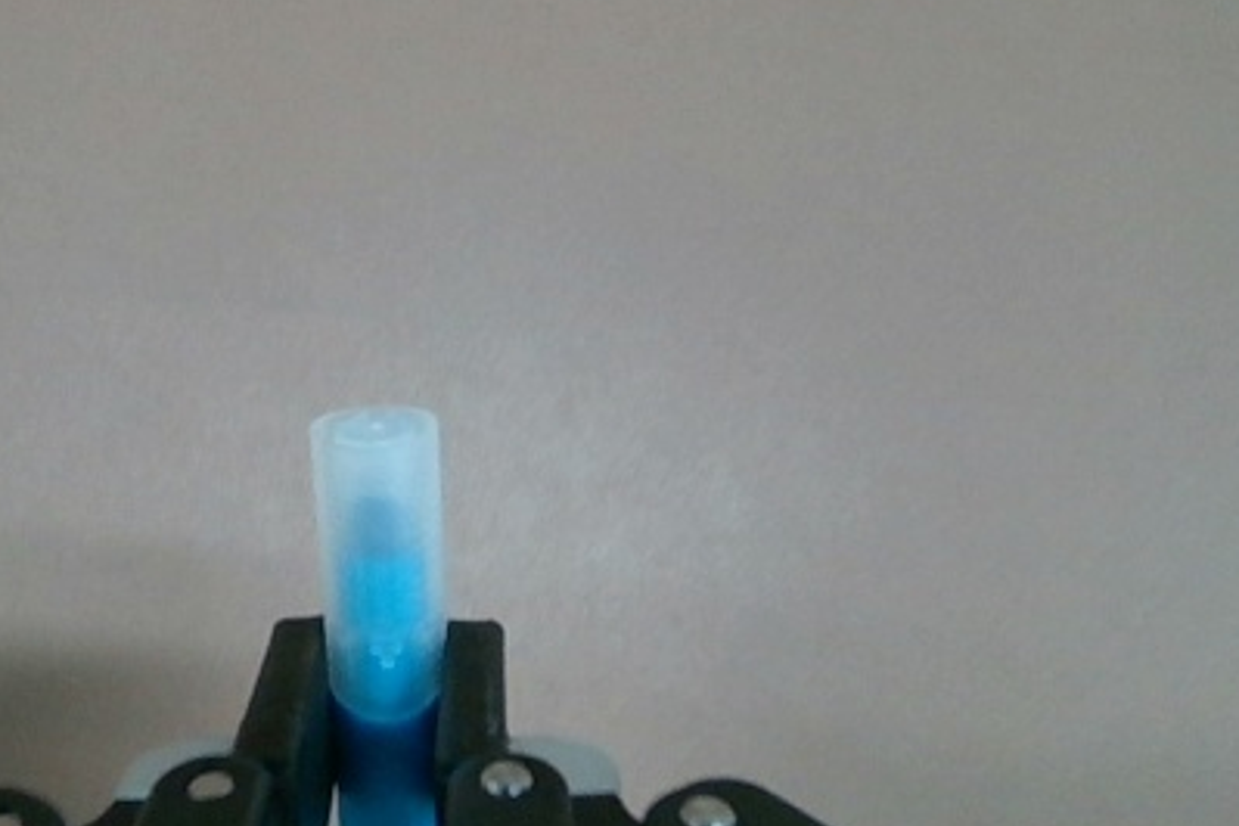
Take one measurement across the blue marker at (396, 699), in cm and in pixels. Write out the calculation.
True size ≈ 1.2 cm
Edge pixels: (336, 704), (435, 697)
Size in the image = √((435 - 336)² + (704 - 697)²) = 99 px
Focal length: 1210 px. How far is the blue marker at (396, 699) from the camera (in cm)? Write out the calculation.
Depth = focal length · true size / size in the image = 1210 · 1.2 / 99 = 14.7 cm
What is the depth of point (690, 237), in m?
0.331
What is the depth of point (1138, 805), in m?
0.315
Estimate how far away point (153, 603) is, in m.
0.282
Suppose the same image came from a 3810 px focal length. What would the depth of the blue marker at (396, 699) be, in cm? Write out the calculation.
Depth = focal length · true size / size in the image = 3810 · 1.2 / 99 = 46.2 cm
